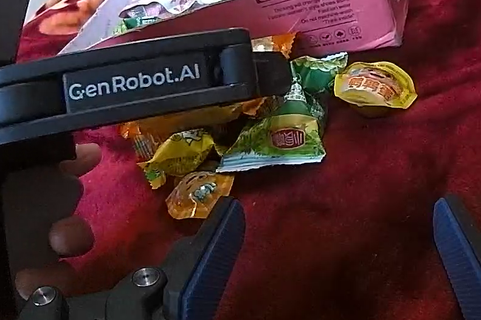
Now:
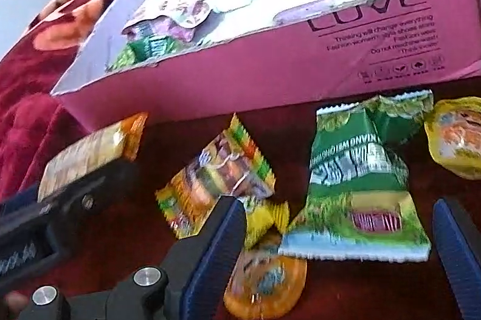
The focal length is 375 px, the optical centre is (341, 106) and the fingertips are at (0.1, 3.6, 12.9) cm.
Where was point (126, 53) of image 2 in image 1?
[120, 27]
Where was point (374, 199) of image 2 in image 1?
[286, 120]
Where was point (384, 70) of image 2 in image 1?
[313, 37]
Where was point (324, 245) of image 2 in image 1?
[249, 161]
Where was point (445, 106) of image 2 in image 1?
[358, 65]
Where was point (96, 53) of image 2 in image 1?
[95, 31]
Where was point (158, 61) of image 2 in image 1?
[142, 28]
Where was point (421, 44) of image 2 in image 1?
[340, 16]
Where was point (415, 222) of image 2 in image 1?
[315, 137]
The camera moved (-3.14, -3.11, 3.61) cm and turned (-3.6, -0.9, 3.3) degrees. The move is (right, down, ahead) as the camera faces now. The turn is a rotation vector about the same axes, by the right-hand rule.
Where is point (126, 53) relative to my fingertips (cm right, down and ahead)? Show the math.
Same point in image 1: (120, 27)
Lens distortion: too large to triangulate
Depth by eye ≈ 20.4 cm
Right of the camera ≈ -13.4 cm
Down from the camera ≈ -3.3 cm
Offset = (right, down, depth) - fingertips = (-13.4, -3.3, 20.4) - (0.1, 3.6, 12.9) = (-13.5, -6.9, 7.5) cm
Is that point where the fingertips would close? no
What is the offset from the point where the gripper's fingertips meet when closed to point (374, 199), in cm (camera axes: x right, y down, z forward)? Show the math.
Same point in image 1: (286, 120)
Lens distortion: small
With the camera's turn undone = (286, 120) rotated by (3.6, 0.9, -3.3) degrees = (292, 99)
Disparity in y = 99 - 199 = -100 px
Pixels from centre = 99 - 106 = -7 px
Depth = (focal length × move down - pixels from centre × move ahead) / disparity = (375 × (-3.11) - (-7) × 3.61) / (-100) = (-1166.25 - (-25.27)) / (-100) = -1140.98 / (-100) = 11.4 cm
Right of the camera = (x - centre x) × depth / focal length = (374 - 341) × 11.4 / 375 = 1.0 cm
Down from the camera = (y - centre y) × depth / focal length = (199 - 106) × 11.4 / 375 = 2.8 cm
Offset = (right, down, depth) - fingertips = (1.0, 2.8, 11.4) - (0.1, 3.6, 12.9) = (0.9, -0.8, -1.5) cm
Is that point where the fingertips would close? maybe
